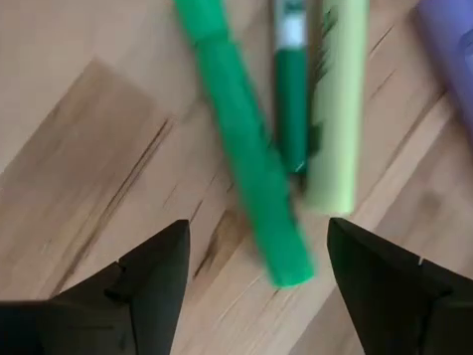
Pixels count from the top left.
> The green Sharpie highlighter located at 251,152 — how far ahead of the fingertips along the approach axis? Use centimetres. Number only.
2.0
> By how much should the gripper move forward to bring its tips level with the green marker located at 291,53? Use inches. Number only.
1.4
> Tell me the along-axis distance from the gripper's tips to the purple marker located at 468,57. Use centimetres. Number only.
4.1
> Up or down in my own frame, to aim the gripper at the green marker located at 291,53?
up
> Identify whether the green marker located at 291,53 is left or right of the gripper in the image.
right
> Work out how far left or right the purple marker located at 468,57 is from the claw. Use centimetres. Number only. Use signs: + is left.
-8.4
